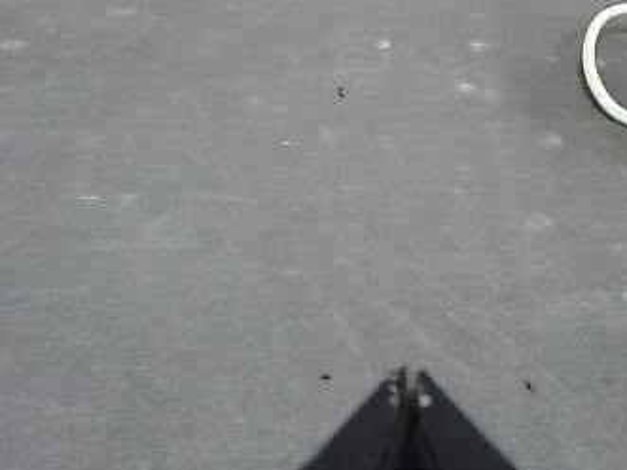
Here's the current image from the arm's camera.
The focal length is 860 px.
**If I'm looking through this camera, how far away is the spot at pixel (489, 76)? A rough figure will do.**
Looks like 54 cm.

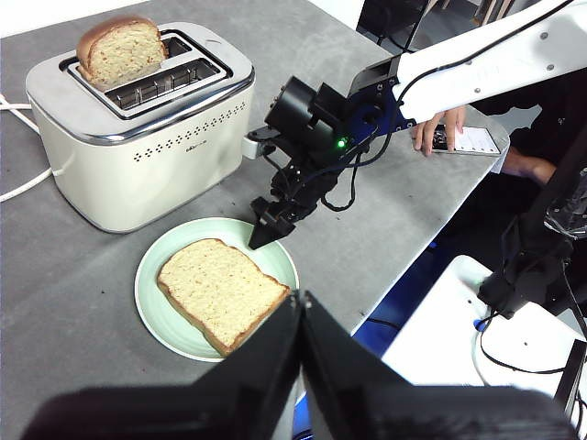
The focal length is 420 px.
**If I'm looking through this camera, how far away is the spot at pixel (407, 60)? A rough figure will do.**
Looks like 40 cm.

